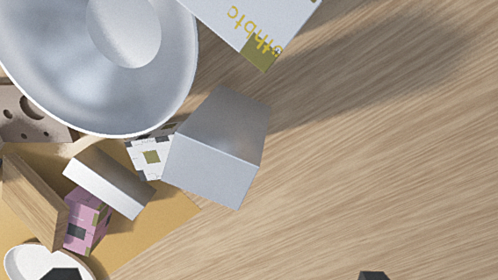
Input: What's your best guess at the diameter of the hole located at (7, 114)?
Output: About 14 millimetres.
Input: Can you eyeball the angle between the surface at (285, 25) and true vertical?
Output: About 90°.
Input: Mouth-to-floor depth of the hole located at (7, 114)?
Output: About 5 millimetres.
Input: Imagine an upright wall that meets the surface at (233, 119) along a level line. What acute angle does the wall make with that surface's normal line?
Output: About 90°.
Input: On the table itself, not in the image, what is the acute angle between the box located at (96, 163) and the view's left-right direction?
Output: About 41°.
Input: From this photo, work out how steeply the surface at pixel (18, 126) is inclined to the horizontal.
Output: About 0°.
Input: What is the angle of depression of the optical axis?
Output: About 65°.
